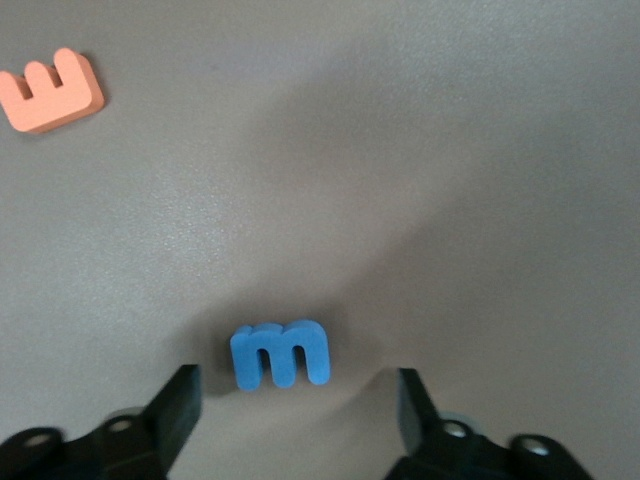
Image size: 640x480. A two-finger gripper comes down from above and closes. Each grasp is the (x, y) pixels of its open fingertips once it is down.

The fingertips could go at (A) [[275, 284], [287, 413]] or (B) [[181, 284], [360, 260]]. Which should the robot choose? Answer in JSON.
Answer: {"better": "A", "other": "misses"}

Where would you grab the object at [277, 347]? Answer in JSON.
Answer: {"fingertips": [[275, 295], [287, 404]]}

